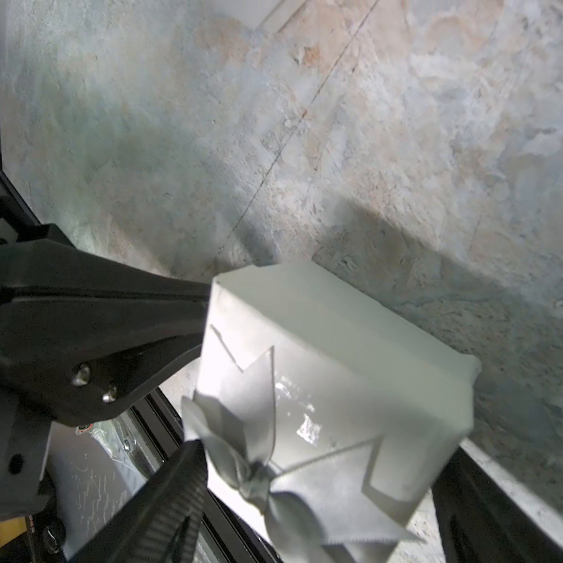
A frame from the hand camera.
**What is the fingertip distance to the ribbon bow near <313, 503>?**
about 11 millimeters

